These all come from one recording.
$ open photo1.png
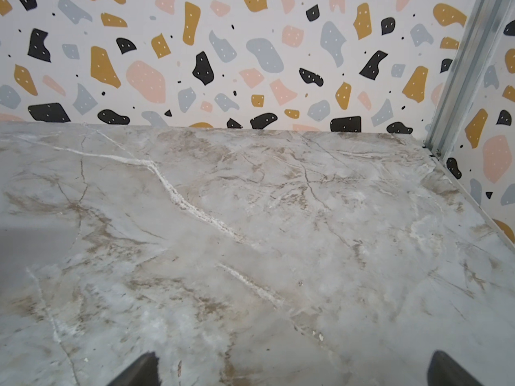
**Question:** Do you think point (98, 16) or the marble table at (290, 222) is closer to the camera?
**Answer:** The marble table at (290, 222).

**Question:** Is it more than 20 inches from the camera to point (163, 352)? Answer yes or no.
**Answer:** No.

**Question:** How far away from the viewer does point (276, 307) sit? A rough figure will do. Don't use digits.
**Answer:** Eight inches.

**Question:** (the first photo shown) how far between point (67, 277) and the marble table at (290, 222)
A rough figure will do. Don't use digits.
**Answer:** Eight inches.

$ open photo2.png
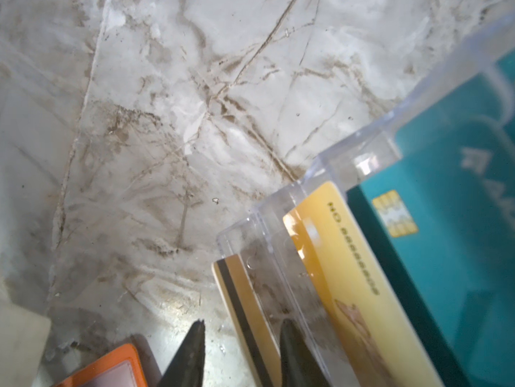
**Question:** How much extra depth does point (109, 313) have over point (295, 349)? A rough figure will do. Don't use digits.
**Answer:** Three inches.

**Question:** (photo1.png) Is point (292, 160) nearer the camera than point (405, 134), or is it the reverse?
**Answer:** Point (292, 160).

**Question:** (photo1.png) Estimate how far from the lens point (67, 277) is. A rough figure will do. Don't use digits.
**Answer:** Ten inches.

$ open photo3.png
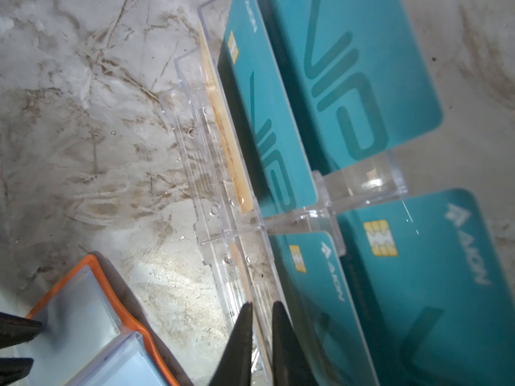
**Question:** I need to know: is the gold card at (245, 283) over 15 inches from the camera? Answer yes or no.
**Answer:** No.

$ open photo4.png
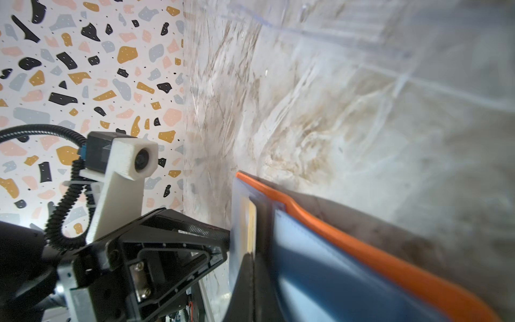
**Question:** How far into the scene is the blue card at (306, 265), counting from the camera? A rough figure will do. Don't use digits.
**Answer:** Three inches.

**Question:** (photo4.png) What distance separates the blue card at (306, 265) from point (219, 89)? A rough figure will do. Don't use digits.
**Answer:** Eight inches.

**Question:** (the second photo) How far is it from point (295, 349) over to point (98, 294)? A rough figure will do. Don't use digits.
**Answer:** Five inches.

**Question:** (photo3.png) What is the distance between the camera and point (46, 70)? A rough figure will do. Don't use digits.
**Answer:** Eight inches.

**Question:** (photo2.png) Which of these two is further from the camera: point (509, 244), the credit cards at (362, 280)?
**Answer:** The credit cards at (362, 280).

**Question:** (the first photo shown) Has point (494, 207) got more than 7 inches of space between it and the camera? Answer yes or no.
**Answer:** Yes.

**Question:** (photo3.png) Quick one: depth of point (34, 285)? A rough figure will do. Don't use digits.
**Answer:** Eight inches.

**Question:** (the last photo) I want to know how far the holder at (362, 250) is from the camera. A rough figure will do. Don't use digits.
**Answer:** Two inches.

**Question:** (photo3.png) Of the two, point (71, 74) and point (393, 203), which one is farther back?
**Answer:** Point (71, 74).

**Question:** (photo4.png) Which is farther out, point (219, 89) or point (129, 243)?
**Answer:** Point (219, 89).

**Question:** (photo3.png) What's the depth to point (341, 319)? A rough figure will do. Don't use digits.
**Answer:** Three inches.

